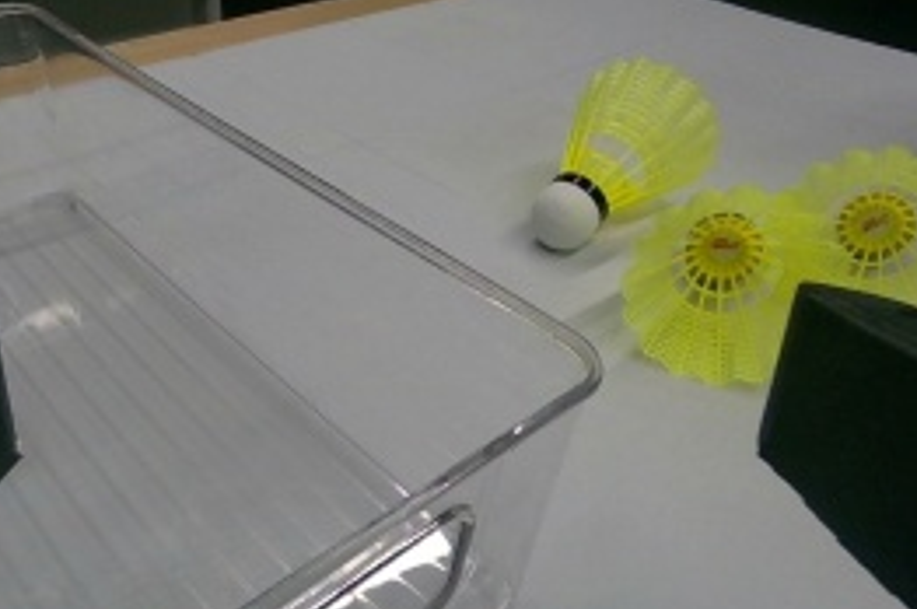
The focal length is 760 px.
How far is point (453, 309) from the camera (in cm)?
15.9
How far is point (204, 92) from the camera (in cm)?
41.5
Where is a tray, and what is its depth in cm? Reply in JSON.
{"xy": [232, 561], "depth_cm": 18.9}
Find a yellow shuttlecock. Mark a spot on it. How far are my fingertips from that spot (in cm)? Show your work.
Where the fingertips would meet: at (384, 321), depth: about 10.8 cm
Yellow shuttlecock: at (645, 134), depth: about 30.6 cm
Ahead = object depth - fingertip depth = 30.6 - 10.8 = 19.8 cm
Right of the fingertips: about 11.4 cm
Down from the fingertips: about -8.4 cm
Total distance = sqrt(ahead^2 + right^2 + down^2) = sqrt(19.8^2 + 11.4^2 + (-8.4)^2) = 24.3 cm
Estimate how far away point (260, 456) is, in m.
0.215
